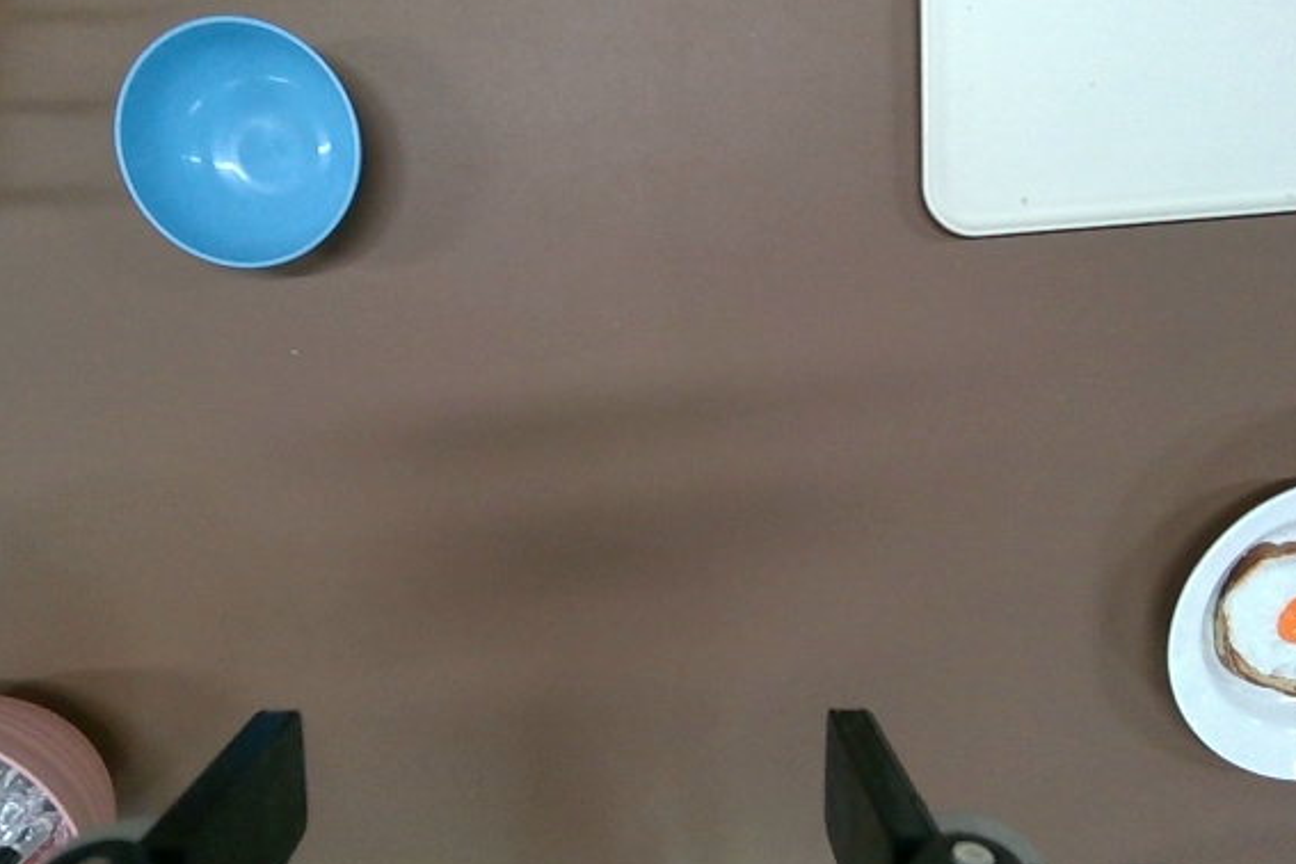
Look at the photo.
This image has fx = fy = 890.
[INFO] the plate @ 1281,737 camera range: 60.7 cm
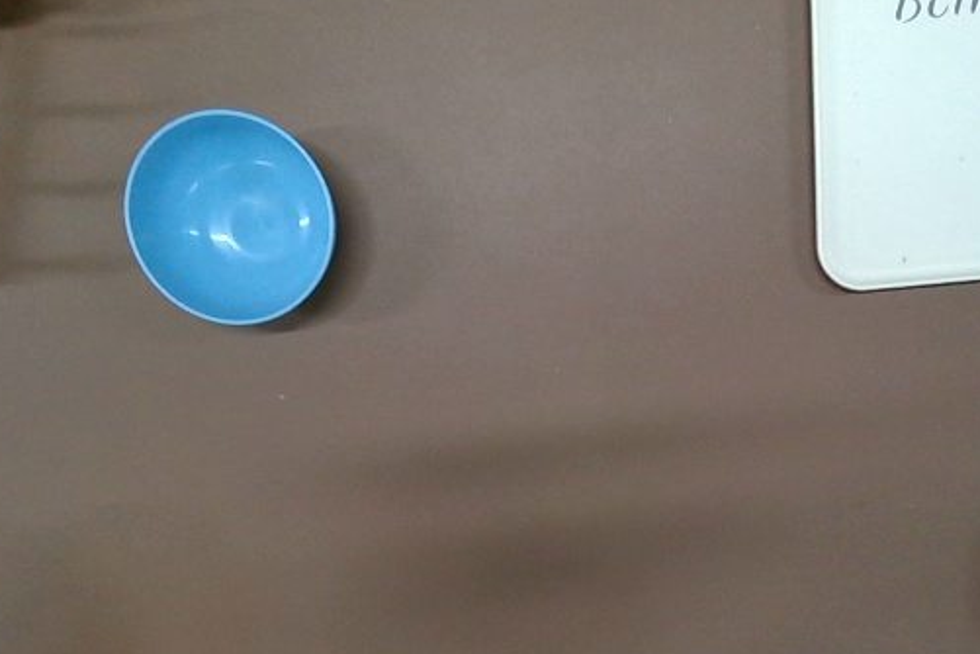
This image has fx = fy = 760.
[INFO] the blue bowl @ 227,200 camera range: 51.8 cm
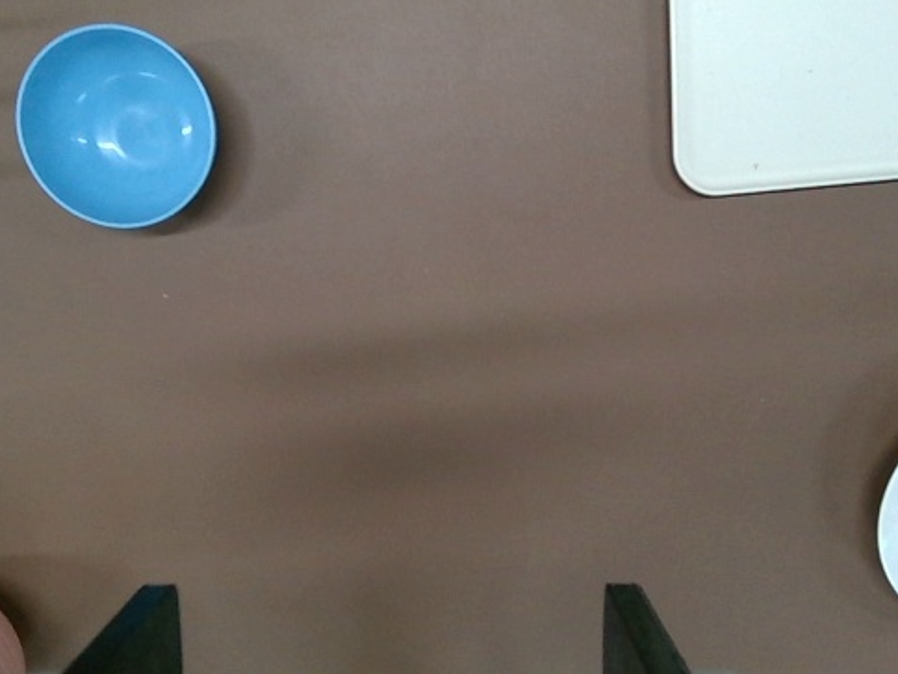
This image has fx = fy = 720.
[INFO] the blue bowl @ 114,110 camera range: 51.8 cm
